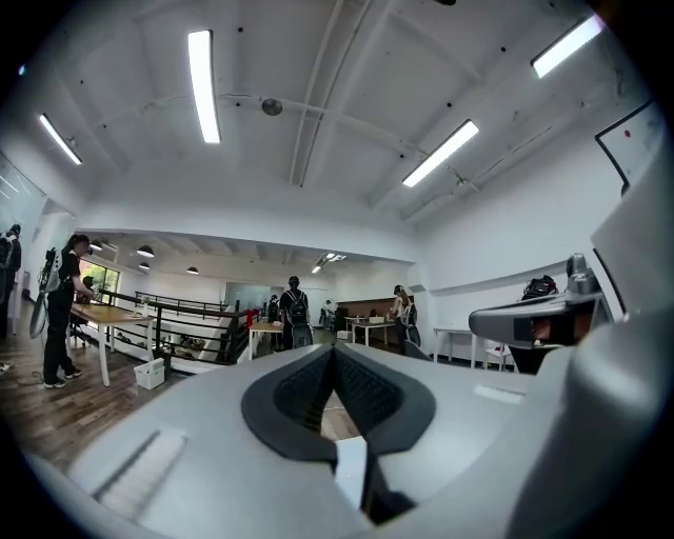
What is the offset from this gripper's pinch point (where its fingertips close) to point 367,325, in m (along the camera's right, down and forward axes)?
(0.842, 1.433, 3.685)

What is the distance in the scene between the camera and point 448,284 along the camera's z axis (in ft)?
9.617

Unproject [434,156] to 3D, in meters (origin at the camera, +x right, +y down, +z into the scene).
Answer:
(1.298, -1.417, 1.591)

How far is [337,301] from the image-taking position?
6671mm

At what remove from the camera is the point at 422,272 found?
3.504 meters

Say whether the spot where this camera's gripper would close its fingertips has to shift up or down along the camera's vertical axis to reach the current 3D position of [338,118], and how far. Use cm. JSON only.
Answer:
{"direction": "up", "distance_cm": 195.9}

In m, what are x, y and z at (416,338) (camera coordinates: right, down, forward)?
(1.743, 1.504, 2.934)

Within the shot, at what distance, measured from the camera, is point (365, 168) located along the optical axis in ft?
8.797

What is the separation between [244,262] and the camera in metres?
5.691

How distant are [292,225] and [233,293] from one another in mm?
4445

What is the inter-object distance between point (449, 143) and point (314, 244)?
252.1 cm

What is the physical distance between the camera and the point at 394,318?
3.249 meters

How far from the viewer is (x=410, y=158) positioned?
7.411ft

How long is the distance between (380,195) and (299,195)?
170.4 centimetres

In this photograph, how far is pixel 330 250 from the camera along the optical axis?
2936 millimetres

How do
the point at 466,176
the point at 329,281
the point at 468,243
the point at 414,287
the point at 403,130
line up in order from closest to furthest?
1. the point at 403,130
2. the point at 466,176
3. the point at 468,243
4. the point at 414,287
5. the point at 329,281

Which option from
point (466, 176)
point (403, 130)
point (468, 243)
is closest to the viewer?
point (403, 130)

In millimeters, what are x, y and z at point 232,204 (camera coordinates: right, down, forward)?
(-1808, -1114, 2474)

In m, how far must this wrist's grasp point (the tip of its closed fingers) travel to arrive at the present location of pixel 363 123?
2.475

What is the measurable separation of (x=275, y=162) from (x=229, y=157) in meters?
0.906

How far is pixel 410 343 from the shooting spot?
57.09 inches

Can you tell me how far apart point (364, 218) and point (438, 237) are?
178.4 cm

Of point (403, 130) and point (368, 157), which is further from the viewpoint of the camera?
point (368, 157)

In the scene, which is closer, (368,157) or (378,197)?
(368,157)

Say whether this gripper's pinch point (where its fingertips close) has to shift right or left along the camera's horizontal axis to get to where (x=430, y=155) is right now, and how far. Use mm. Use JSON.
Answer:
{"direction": "right", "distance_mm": 1250}

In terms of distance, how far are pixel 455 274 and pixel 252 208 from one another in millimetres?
4155

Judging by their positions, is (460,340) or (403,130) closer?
(403,130)
